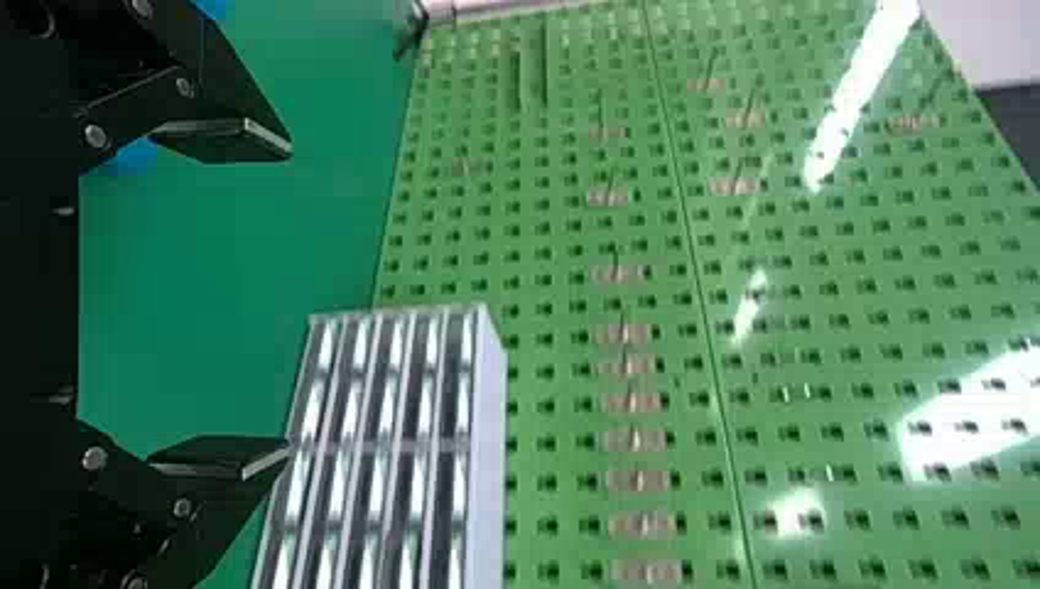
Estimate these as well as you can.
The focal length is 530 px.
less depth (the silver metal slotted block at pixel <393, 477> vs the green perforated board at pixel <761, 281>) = the silver metal slotted block
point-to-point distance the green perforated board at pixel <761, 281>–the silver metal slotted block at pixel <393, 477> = 555 mm
